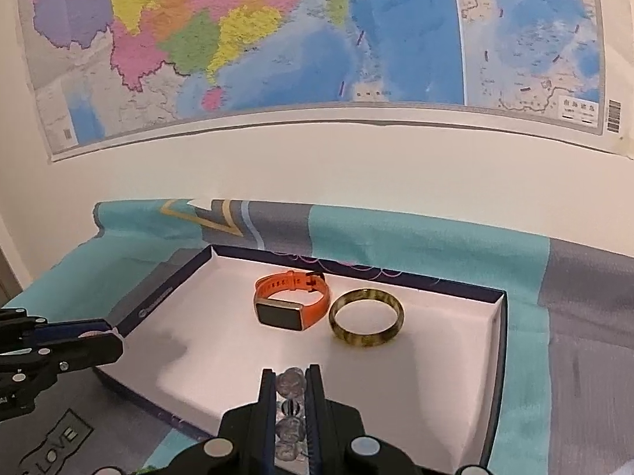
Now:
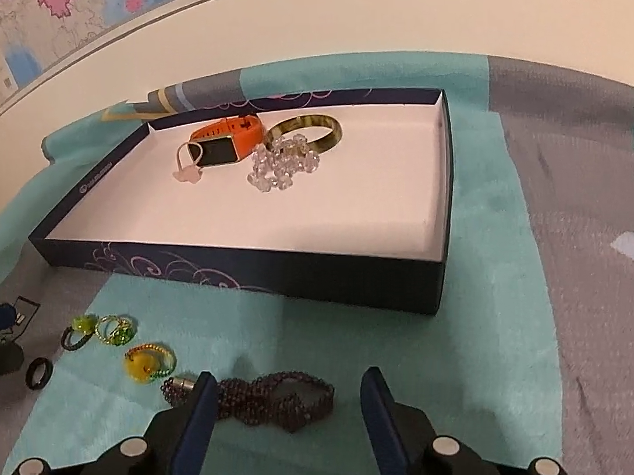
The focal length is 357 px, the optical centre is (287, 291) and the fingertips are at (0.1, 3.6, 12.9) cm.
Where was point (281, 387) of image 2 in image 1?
out of view
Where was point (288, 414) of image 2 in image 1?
out of view
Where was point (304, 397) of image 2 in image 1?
out of view
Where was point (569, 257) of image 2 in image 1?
out of view
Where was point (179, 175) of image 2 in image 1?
[239, 323]
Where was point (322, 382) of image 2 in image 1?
out of view
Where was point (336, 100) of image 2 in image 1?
[404, 282]
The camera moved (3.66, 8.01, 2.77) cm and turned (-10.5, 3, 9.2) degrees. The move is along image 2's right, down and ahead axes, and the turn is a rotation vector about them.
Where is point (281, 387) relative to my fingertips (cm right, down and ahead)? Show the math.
Same point in image 1: out of view, so can't triangulate
Depth by eye ≈ 13.3 cm
Right of the camera = (x - centre x) · depth / focal length = (281 - 287) · 13.3 / 357 = -0.2 cm
Down from the camera = (y - centre y) · depth / focal length = (387 - 291) · 13.3 / 357 = 3.6 cm
From the fingertips = (right, down, depth) - fingertips = (-0.2, 3.6, 13.3) - (0.1, 3.6, 12.9) = (-0.3, 0.0, 0.4) cm
Between the fingers? yes
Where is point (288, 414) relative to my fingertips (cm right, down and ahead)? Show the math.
Same point in image 1: out of view, so can't triangulate
Depth by eye ≈ 12.4 cm
Right of the camera ≈ 0.0 cm
Down from the camera ≈ 4.5 cm
From the fingertips = (right, down, depth) - fingertips = (0.0, 4.5, 12.4) - (0.1, 3.6, 12.9) = (-0.1, 0.9, -0.5) cm
Between the fingers? yes
